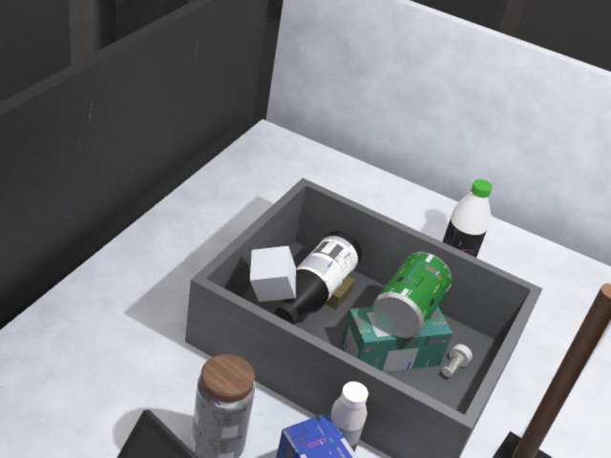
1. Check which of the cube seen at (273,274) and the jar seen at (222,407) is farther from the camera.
When the cube seen at (273,274) and the jar seen at (222,407) are compared by camera distance, the farther is the cube.
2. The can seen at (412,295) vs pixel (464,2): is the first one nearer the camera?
yep
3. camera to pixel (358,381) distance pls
Looking through the camera, pixel (358,381) is about 100.4 cm away.
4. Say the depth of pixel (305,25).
In camera coordinates, pixel (305,25) has a depth of 151.8 cm.
